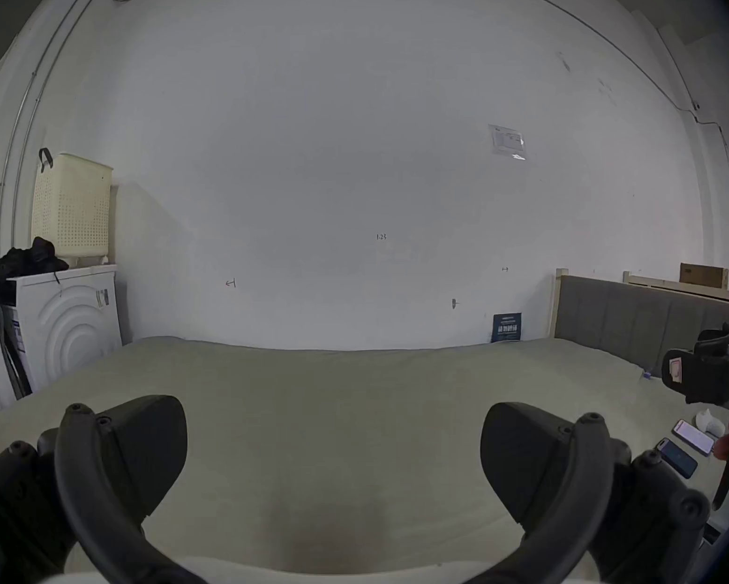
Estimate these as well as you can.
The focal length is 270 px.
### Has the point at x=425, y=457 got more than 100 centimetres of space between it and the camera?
no

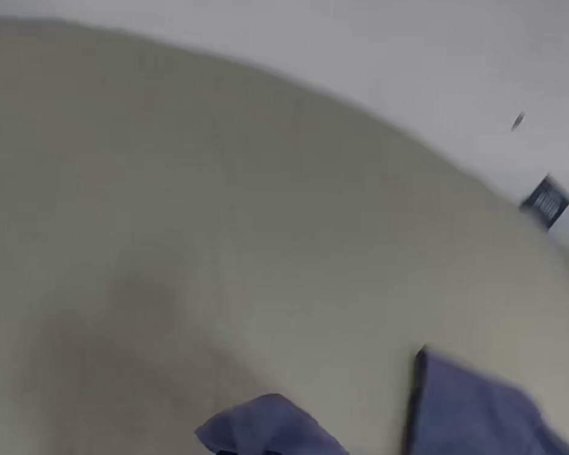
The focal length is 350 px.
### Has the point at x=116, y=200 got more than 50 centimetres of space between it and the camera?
no

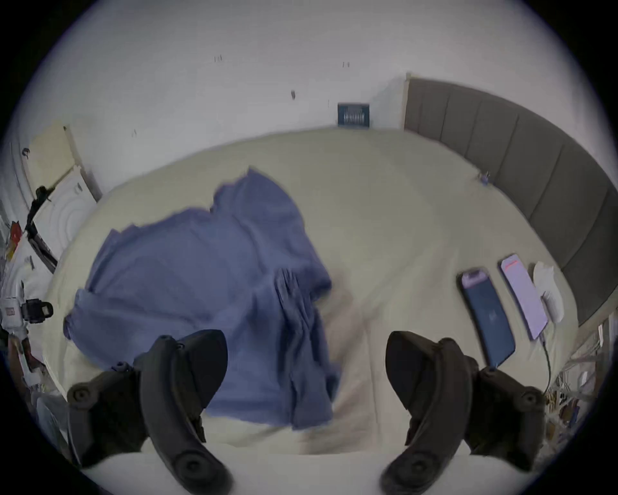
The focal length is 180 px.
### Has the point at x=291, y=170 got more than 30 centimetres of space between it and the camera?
yes

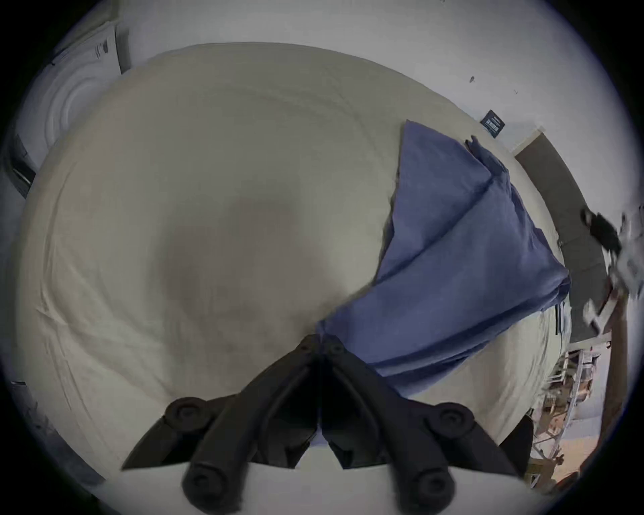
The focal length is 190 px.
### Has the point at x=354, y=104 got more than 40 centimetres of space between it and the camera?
no

